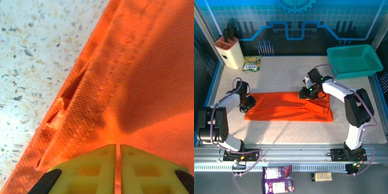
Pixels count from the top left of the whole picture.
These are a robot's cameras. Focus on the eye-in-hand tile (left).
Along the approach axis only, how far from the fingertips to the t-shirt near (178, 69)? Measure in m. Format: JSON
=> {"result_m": 0.025}
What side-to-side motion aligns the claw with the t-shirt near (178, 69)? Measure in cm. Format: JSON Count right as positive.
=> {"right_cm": 3.5}
